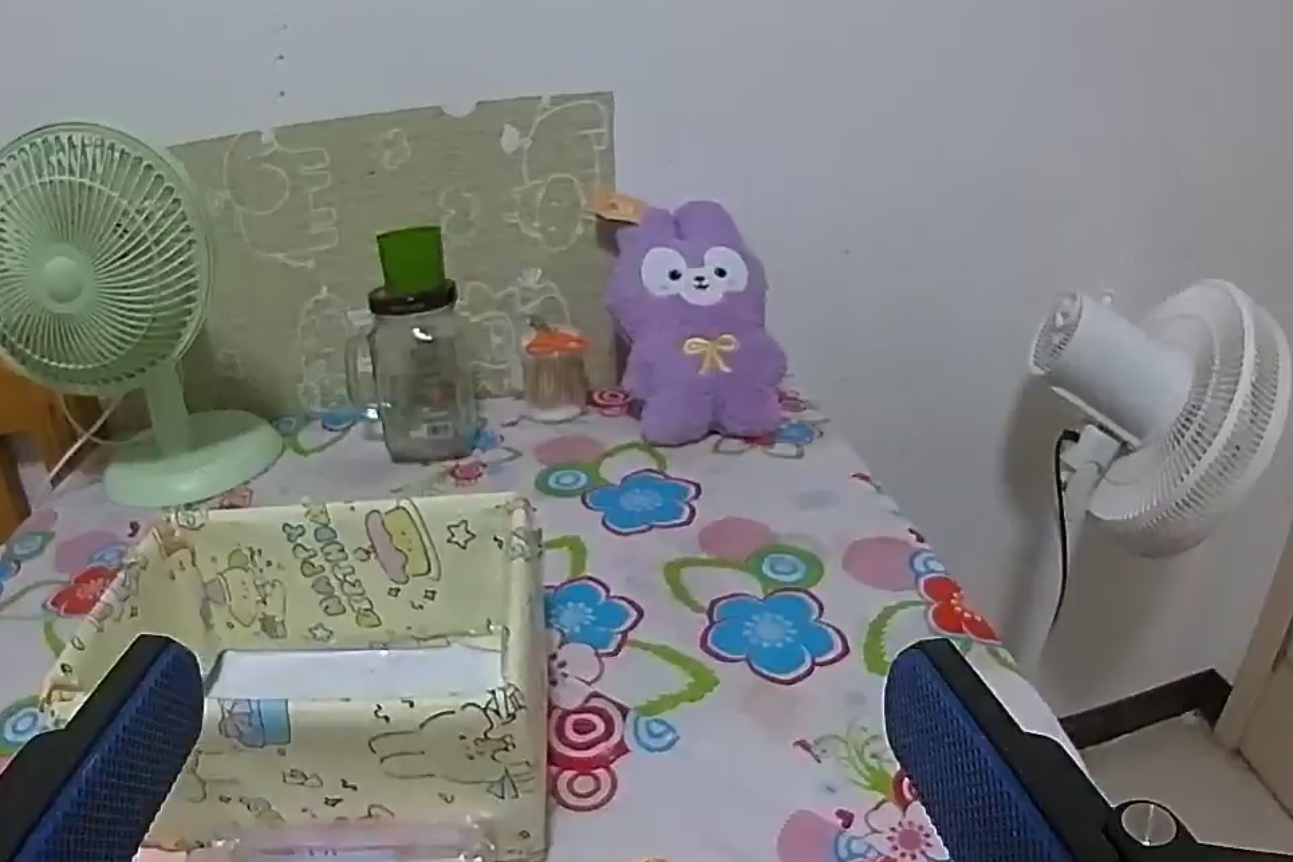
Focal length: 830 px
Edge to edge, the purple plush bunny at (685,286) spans 119 mm.
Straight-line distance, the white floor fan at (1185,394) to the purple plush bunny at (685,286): 499 mm.
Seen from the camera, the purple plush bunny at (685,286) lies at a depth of 671 mm.
